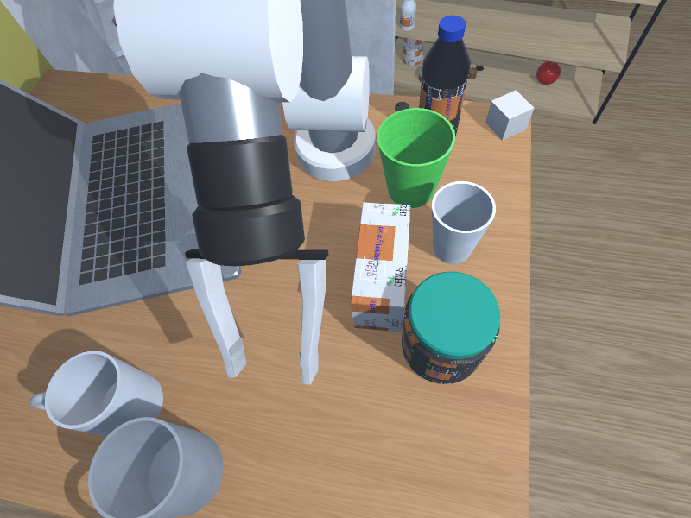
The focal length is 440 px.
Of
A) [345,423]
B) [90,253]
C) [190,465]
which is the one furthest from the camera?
[90,253]

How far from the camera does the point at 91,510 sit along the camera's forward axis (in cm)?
44.3

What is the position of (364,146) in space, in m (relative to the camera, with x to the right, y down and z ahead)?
(0.027, -0.154, 0.595)

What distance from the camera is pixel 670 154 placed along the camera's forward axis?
148.8 centimetres

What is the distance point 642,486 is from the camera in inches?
41.14

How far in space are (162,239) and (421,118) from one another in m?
0.369

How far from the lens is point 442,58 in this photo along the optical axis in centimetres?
51.7

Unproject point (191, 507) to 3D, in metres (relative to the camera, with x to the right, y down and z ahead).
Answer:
(-0.144, 0.231, 0.405)

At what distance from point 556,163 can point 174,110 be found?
1.298 meters

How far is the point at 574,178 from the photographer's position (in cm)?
147.5

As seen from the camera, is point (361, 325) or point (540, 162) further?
point (540, 162)

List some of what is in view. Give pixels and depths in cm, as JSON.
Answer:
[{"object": "bottle", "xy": [446, 71], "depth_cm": 52.4}, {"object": "cup", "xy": [460, 215], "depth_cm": 52.8}, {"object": "laptop", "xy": [92, 207], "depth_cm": 61.1}]

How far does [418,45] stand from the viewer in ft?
5.537

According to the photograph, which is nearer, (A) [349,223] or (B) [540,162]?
(A) [349,223]

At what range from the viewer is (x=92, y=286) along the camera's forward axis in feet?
1.812

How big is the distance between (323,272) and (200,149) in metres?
0.127

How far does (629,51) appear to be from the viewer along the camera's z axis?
173.8cm

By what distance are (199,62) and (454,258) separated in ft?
1.173
